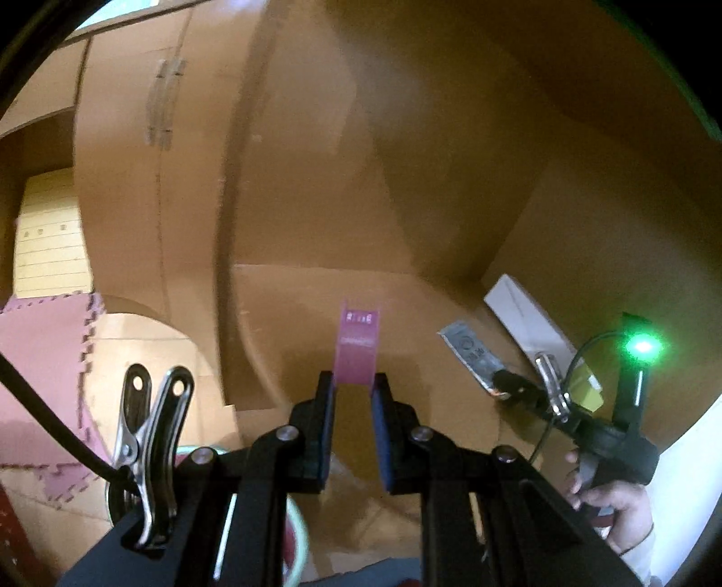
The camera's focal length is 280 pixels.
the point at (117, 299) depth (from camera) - 0.566 m.
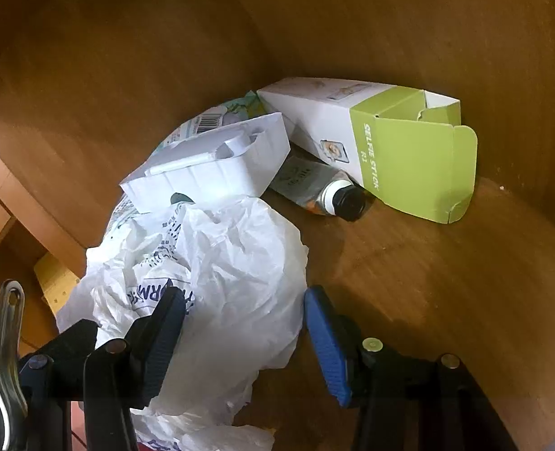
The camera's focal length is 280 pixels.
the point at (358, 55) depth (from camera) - 0.170 m.
